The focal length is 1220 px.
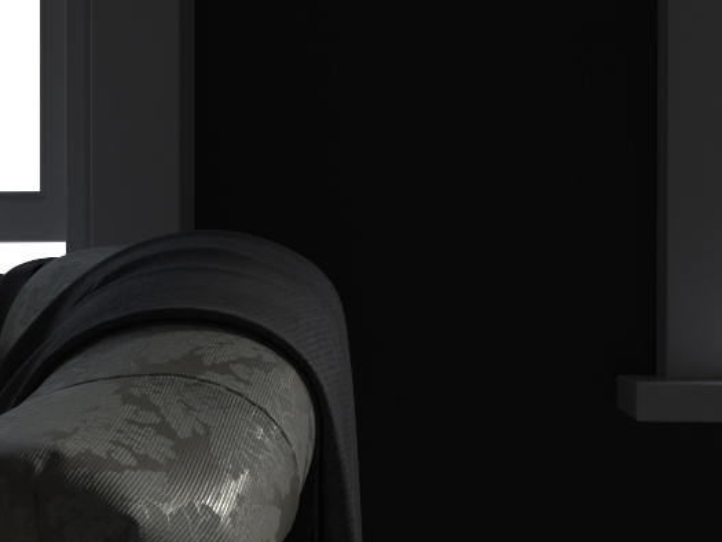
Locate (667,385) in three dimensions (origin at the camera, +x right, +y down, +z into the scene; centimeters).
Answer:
(53, 20, 214)

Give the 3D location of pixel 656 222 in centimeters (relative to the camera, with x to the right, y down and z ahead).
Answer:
(58, -10, 244)

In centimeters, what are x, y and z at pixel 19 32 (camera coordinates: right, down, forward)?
(-71, -50, 254)

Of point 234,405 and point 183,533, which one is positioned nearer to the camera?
point 183,533

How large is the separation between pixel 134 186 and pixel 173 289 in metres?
1.19

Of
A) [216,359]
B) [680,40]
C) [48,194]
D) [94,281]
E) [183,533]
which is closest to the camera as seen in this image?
[183,533]

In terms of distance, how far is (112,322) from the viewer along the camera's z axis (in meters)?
1.19

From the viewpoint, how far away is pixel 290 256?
1500mm

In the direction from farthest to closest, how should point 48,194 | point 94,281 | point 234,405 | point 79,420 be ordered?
point 48,194
point 94,281
point 234,405
point 79,420

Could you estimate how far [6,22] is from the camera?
8.36 ft

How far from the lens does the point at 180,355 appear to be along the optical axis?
108 cm

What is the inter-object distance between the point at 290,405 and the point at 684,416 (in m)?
1.24

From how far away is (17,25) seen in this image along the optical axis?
2546mm

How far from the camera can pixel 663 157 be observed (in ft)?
7.72

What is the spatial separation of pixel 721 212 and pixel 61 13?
4.49ft

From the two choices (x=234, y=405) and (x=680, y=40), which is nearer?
(x=234, y=405)

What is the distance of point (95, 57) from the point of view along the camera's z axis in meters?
2.41

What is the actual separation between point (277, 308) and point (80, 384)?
247 millimetres

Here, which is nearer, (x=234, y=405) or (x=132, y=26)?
(x=234, y=405)

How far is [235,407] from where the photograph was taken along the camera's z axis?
1.00m

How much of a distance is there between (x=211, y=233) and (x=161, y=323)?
36cm

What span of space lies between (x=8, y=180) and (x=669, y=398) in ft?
4.58

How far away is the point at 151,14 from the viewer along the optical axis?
2.41 metres
